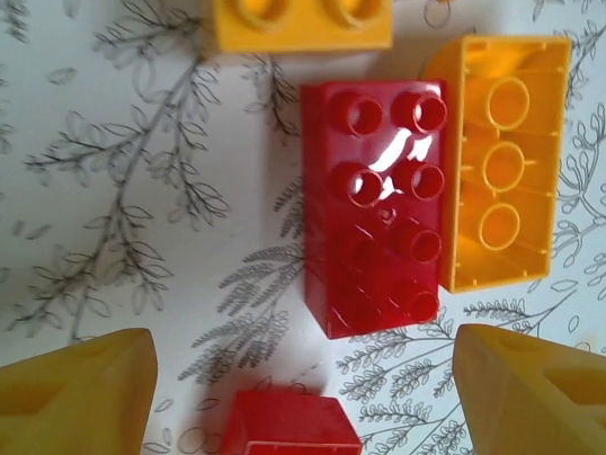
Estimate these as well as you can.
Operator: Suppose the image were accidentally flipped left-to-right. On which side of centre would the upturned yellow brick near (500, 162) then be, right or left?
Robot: Left.
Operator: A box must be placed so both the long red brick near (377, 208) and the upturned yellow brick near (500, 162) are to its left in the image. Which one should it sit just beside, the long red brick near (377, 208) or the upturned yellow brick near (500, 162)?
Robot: The upturned yellow brick.
